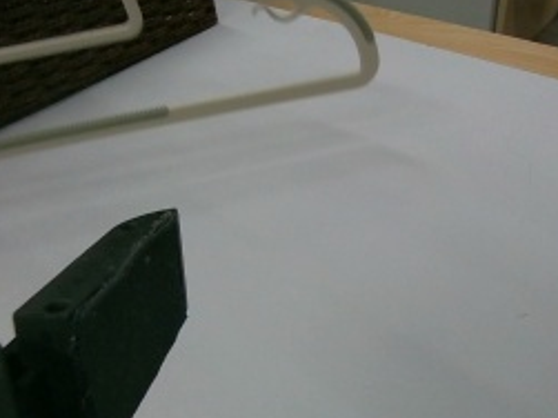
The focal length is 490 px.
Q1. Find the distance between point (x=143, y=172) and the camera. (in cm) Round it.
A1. About 35 cm from the camera.

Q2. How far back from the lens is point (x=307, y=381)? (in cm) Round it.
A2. The camera is 21 cm from point (x=307, y=381).

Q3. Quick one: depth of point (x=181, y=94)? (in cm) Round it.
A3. Depth: 42 cm.

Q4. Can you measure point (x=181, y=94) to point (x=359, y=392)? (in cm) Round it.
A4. It comes to 31 cm.

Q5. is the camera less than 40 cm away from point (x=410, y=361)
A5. yes

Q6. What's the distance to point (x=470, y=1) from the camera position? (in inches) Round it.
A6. About 54 in from the camera.

